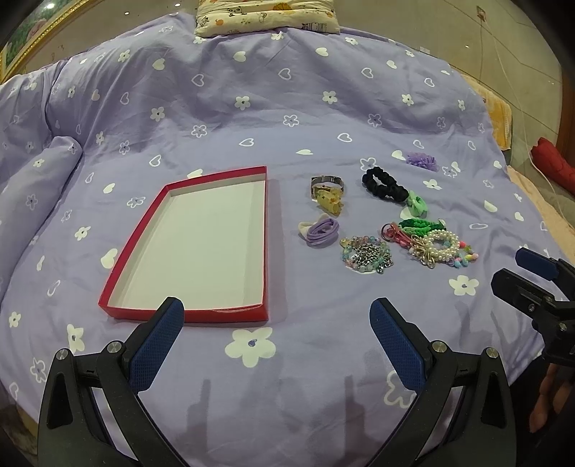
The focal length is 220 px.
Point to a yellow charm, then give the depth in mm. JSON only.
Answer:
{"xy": [329, 196], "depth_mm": 320}

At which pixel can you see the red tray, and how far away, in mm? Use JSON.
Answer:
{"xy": [264, 244], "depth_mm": 245}

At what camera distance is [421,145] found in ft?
1.687

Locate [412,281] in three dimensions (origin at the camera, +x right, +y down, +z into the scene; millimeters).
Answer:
(153, 51, 217)

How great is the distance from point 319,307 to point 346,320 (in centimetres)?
3.1

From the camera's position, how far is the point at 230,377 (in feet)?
0.488

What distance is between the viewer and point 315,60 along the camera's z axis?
48.1cm

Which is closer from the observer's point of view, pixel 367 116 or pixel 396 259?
pixel 396 259

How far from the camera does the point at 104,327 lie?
0.193 m

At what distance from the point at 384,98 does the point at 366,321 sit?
61.1 cm

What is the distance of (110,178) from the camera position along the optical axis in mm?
457

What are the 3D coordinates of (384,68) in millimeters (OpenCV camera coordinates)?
(329, -519, 477)

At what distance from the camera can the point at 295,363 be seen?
156 millimetres

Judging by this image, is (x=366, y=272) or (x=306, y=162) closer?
(x=366, y=272)

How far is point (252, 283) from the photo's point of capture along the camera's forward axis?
0.785ft

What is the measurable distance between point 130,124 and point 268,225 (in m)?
0.535

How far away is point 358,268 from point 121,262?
0.314 metres

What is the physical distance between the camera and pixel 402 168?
0.400 m

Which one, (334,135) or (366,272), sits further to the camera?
(334,135)
